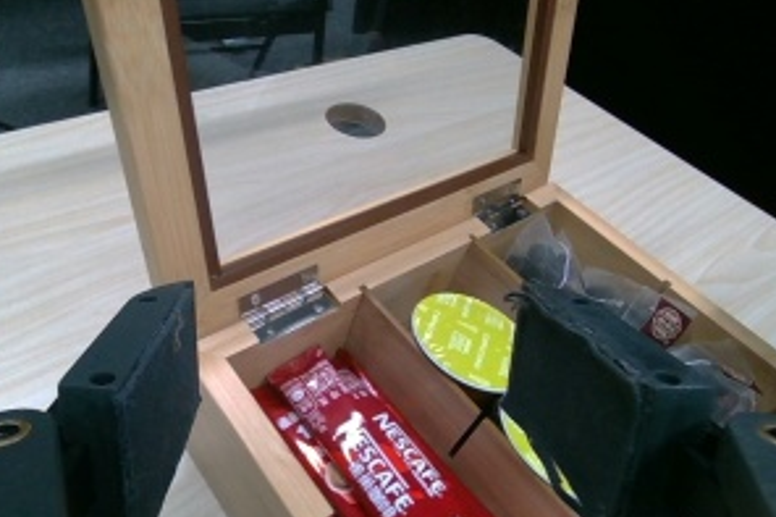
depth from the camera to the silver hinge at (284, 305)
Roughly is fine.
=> The silver hinge at (284, 305) lies at roughly 9 inches from the camera.
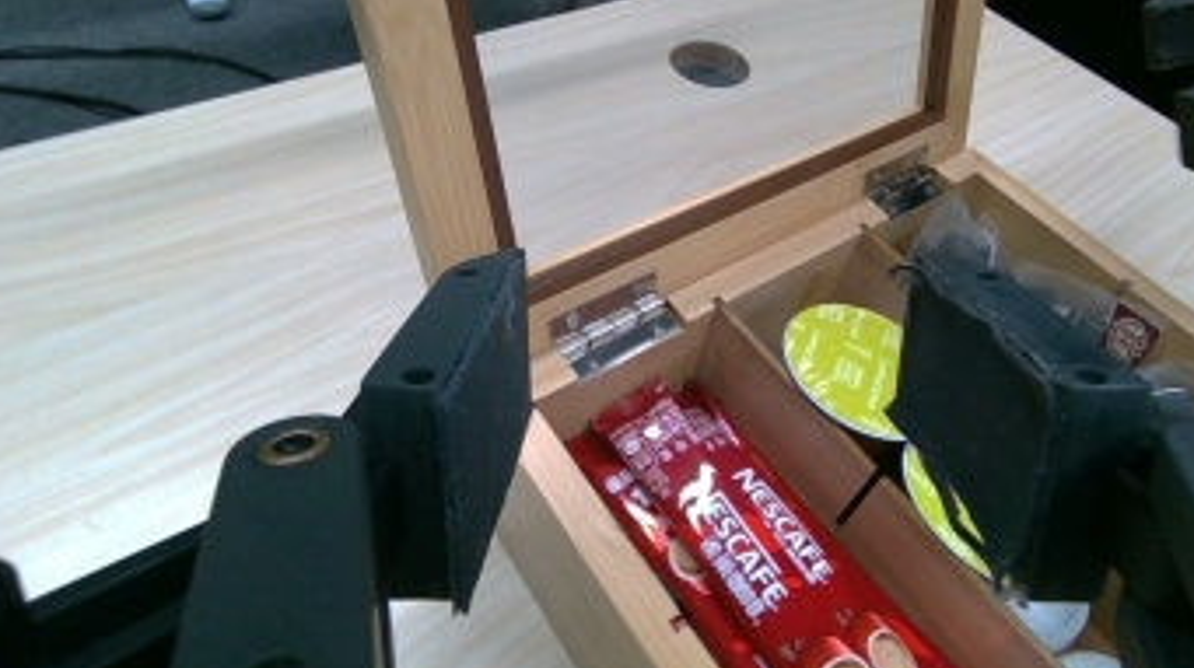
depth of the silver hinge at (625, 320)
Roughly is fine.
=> The silver hinge at (625, 320) lies at roughly 9 inches from the camera.
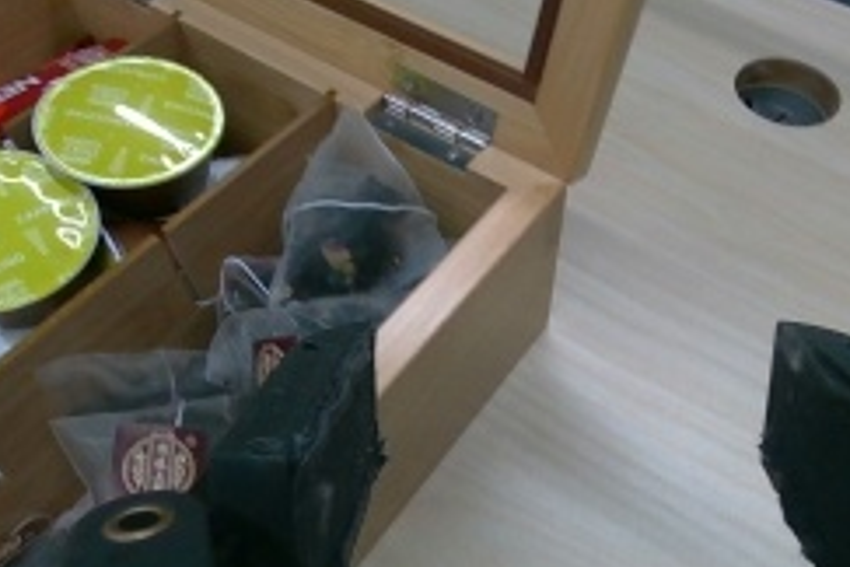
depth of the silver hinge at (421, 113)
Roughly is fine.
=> The silver hinge at (421, 113) lies at roughly 9 inches from the camera.
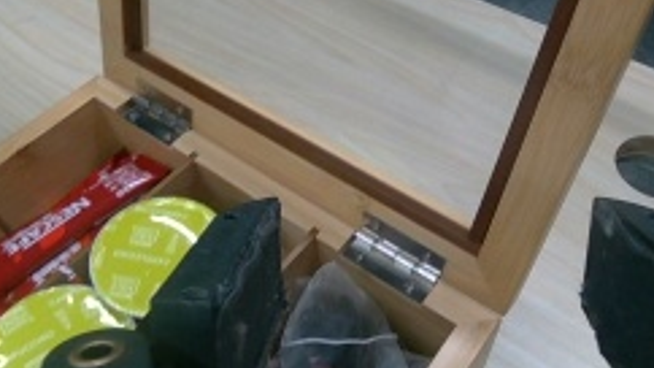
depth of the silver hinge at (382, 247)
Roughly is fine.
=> The silver hinge at (382, 247) lies at roughly 9 inches from the camera.
